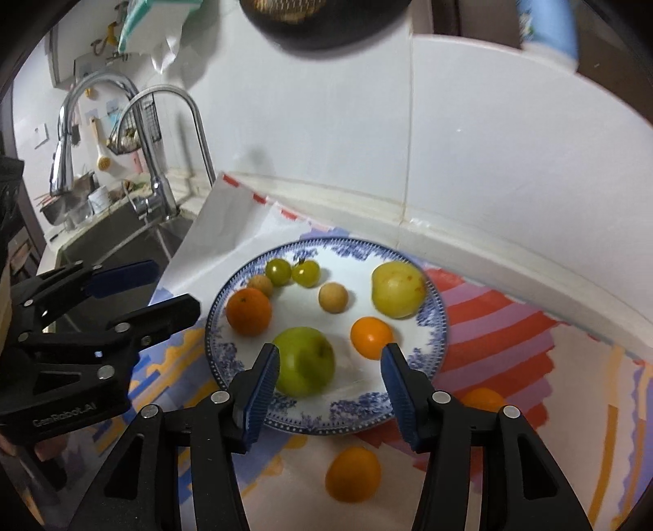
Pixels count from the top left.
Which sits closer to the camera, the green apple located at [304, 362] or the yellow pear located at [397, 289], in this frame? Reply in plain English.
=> That's the green apple.
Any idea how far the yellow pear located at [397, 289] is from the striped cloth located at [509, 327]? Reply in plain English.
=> I'd say 129 millimeters.
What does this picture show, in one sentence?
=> Black robot grippers reach toward a blue-and-white plate of mixed fruit on a colourful patterned cloth, with a metal sink and tap in the background.
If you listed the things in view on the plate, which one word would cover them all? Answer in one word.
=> Fruit
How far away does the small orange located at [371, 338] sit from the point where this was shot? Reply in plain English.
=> Its depth is about 179 millimeters.
